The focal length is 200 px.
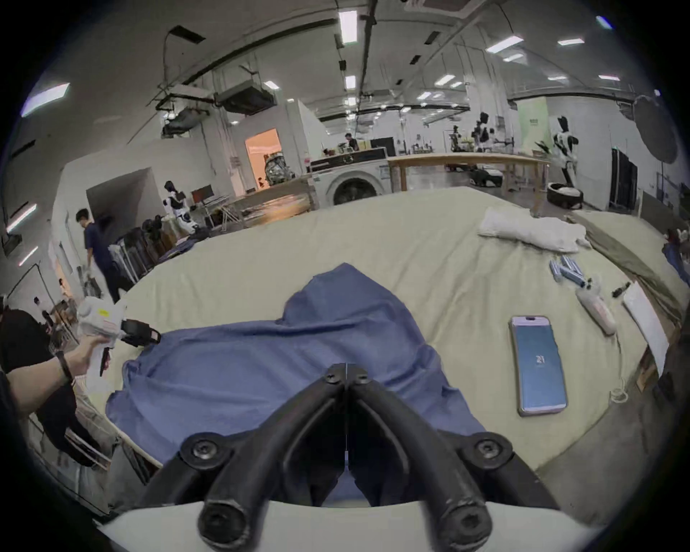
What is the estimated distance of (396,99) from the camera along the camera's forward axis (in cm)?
555.3

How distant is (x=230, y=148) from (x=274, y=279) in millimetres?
6872

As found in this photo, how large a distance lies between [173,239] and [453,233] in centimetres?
560.7

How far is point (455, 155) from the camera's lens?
4.199 ft

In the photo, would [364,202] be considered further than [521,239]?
Yes

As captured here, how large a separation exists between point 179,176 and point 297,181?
5.040 meters

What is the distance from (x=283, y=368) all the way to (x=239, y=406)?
0.089 metres

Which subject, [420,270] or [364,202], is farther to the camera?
[364,202]

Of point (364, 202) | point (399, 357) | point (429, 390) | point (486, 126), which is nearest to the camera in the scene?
point (429, 390)

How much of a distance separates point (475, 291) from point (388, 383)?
225 millimetres

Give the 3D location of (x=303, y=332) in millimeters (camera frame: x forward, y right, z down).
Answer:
(322, -67, 92)

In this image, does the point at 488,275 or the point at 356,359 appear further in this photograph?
the point at 488,275

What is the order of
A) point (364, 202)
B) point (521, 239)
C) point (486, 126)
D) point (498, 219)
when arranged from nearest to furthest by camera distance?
point (521, 239), point (498, 219), point (364, 202), point (486, 126)

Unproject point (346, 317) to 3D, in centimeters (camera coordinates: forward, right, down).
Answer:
(32.2, 0.3, 6.7)

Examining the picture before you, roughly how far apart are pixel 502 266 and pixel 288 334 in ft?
1.447

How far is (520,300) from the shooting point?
0.262 m

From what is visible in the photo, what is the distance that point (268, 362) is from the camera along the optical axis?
287 mm

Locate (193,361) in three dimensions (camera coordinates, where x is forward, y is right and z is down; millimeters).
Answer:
(298, -289, 162)

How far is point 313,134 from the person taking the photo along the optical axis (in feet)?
19.642

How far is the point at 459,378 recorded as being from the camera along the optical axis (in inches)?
8.05

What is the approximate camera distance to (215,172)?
4.934 m

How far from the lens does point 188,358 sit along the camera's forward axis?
30.3 centimetres

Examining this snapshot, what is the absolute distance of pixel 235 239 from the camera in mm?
955
